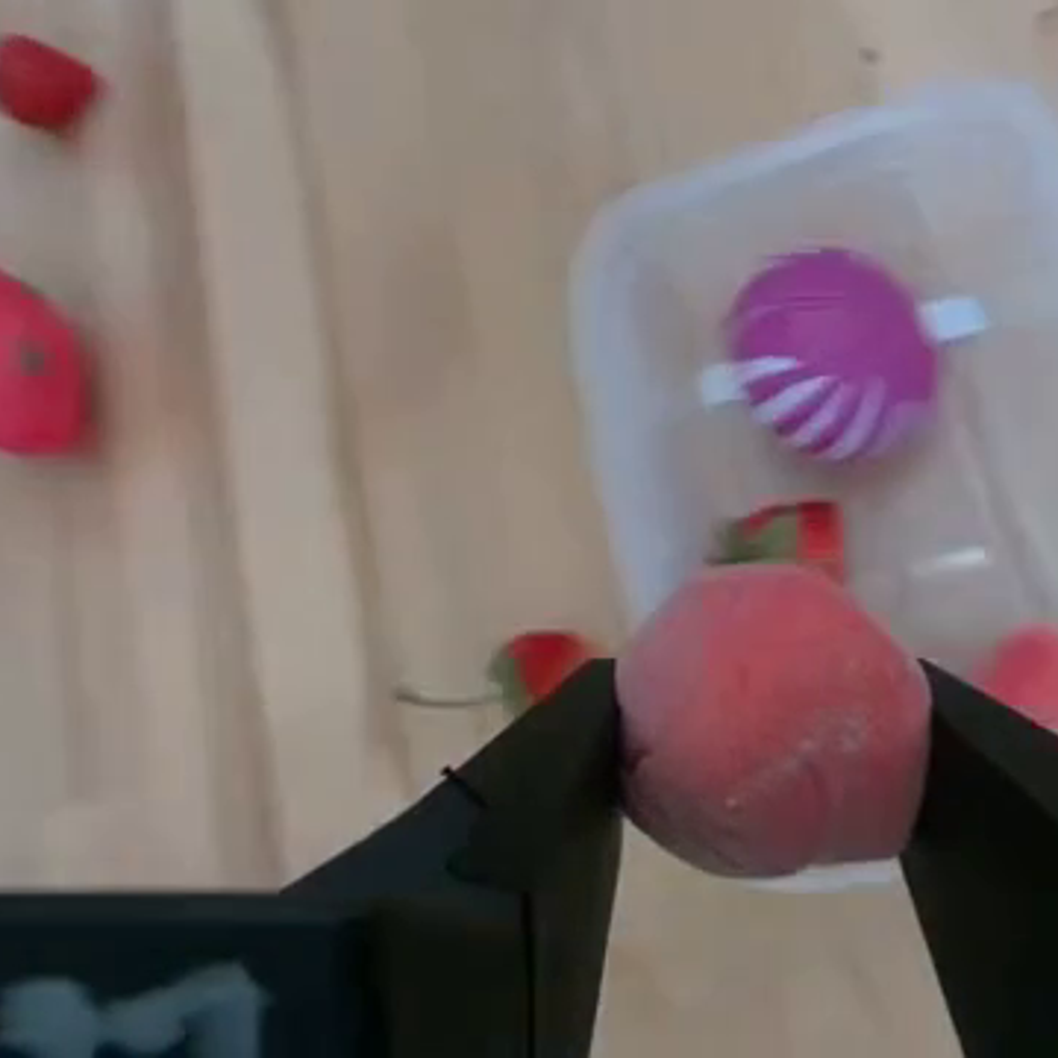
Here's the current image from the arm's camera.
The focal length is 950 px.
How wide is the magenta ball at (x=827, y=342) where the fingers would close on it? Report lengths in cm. 4.7 cm
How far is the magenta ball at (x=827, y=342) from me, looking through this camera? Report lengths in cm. 22.5 cm
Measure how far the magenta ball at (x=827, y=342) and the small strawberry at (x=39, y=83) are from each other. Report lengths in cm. 32.3 cm
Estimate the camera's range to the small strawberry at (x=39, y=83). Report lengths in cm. 35.0 cm
